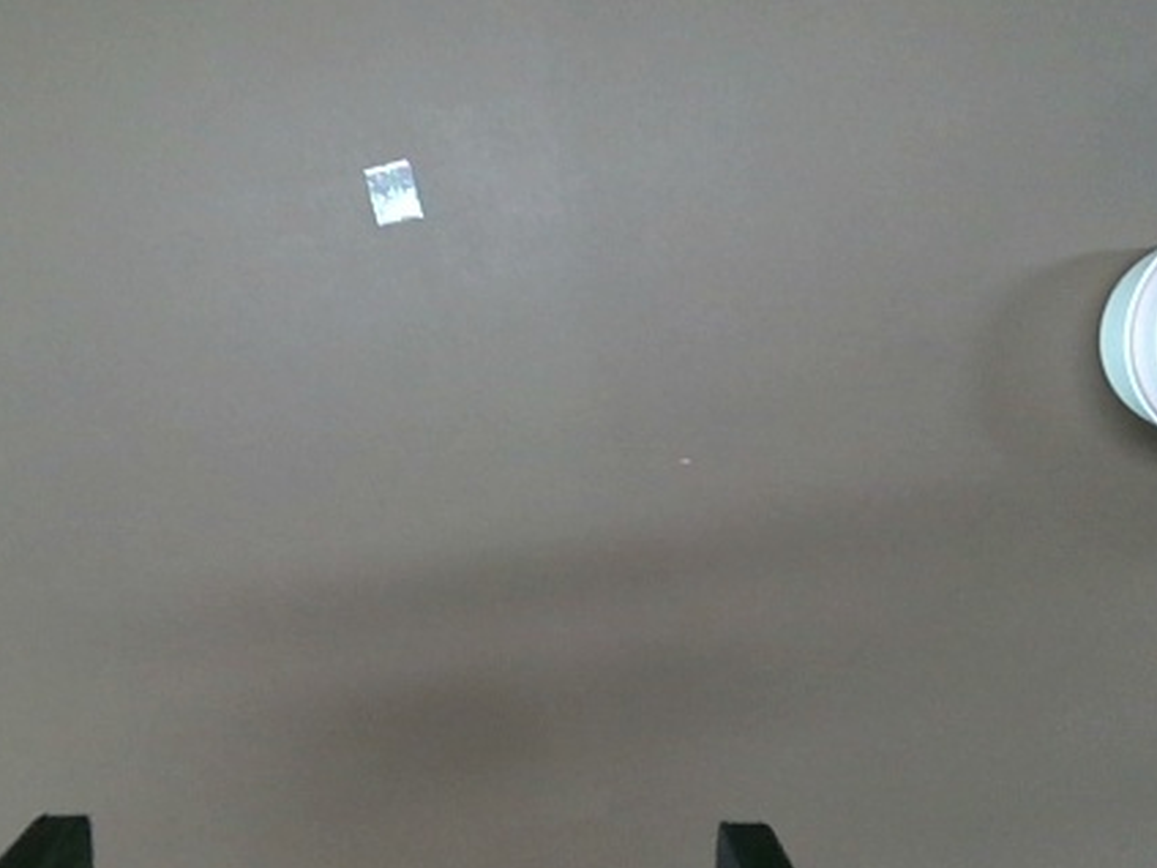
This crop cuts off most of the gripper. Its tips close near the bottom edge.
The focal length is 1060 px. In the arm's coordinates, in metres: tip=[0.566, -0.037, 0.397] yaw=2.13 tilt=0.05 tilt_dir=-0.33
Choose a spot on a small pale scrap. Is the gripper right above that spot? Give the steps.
Small pale scrap: at (391, 184)
Where the gripper would land: (483, 471)
Gap right in the image ≈ -0.046 m
Gap up in the image ≈ 0.151 m
Image right, in the arm's axes = (cos(yaw), sin(yaw)) = (cos(2.13), sin(2.13)) = (-0.531, 0.848)
Image up, in the arm's axes = (-sin(yaw), cos(yaw)) = (-0.848, -0.531)
Move = gap right × image right + gap up × image up = -0.046 × (-0.531, 0.848) + 0.151 × (-0.848, -0.531) = (-0.104, -0.119) m
Target = tip + move = (0.566, -0.037) + (-0.104, -0.119) = (0.462, -0.156) m
Distance to move = √((-0.104)² + (-0.119)²) = 0.158 m
Lined up (within 0.02 m)? 0.158 ≥ 0.02, so no
